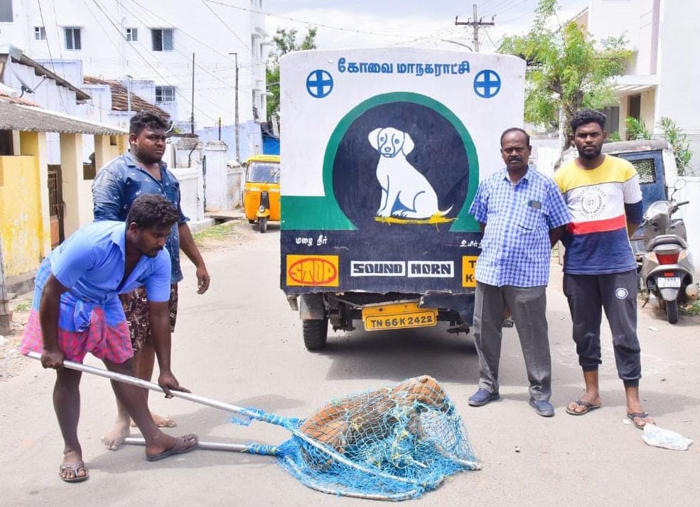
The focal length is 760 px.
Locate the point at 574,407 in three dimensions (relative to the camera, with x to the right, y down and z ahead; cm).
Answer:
(155, 106, 528)

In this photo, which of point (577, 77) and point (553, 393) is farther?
point (577, 77)

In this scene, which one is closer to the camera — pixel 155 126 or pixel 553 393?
pixel 155 126

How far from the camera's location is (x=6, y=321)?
773 centimetres

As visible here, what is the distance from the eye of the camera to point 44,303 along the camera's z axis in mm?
3869

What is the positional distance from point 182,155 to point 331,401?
2048 cm

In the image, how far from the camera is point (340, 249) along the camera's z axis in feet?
20.4

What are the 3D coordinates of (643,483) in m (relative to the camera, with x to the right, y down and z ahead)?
(1.57, 1.23, 4.09)

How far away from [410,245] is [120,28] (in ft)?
135

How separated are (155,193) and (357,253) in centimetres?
188

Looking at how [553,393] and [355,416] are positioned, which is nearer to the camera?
[355,416]

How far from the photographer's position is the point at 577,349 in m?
5.34

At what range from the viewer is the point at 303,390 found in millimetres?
5961

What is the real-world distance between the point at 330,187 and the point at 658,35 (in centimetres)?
1545

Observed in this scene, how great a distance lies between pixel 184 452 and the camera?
452 cm

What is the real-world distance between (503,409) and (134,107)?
26.8 m

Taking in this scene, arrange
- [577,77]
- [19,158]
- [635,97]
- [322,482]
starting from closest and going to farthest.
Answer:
[322,482], [19,158], [577,77], [635,97]

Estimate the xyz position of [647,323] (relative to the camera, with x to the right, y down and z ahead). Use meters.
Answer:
(3.29, 0.77, 8.47)

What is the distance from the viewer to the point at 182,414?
538 centimetres

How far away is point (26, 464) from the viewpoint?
14.5ft

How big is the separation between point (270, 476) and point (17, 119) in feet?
27.1

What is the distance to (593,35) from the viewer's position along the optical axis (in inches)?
749

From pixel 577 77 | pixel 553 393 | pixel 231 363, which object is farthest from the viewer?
pixel 577 77
